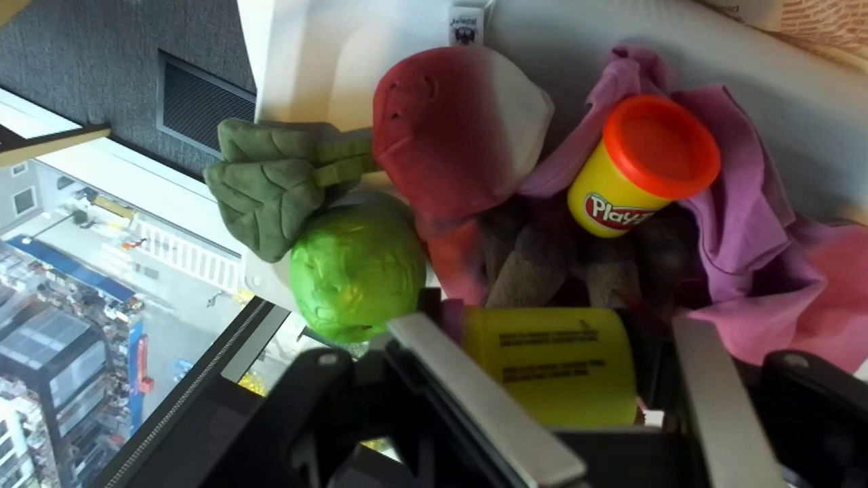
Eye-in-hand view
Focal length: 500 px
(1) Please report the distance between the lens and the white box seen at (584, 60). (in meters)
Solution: Somewhere near 0.230 meters.
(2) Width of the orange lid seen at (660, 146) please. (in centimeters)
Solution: Around 5.0 centimeters across.
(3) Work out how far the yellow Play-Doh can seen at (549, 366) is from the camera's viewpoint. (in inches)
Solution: Somewhere near 5.2 inches.
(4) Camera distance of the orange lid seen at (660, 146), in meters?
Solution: Depth: 0.210 meters.
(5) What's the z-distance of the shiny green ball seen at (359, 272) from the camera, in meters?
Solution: It's about 0.257 meters away.
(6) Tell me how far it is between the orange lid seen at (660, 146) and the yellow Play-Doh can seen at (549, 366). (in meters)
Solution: Looks like 0.126 meters.
